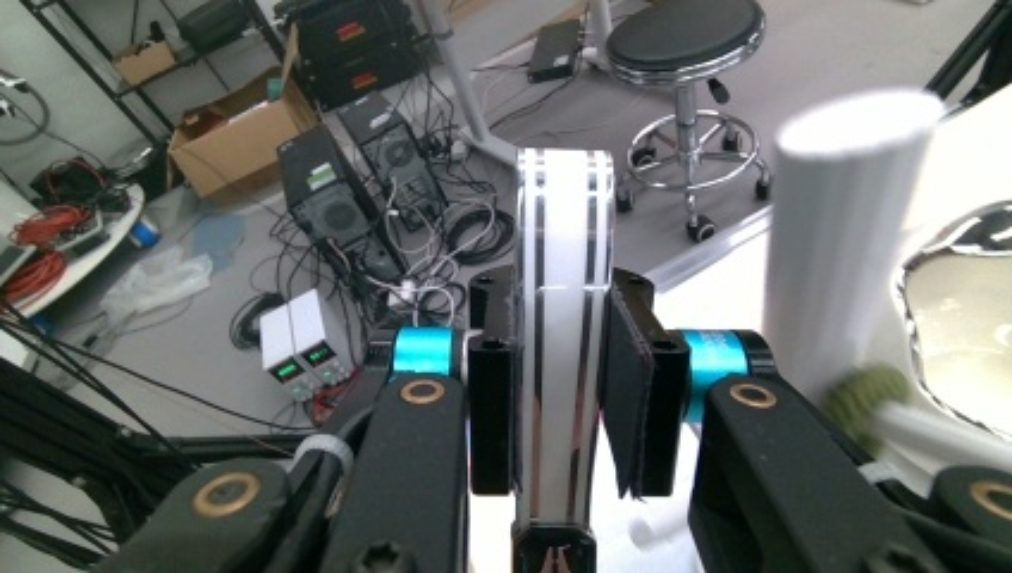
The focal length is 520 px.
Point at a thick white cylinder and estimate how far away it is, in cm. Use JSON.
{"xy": [853, 146], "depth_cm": 7.2}
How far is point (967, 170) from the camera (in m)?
0.397
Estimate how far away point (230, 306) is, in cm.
173.7
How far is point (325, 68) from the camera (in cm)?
235.8
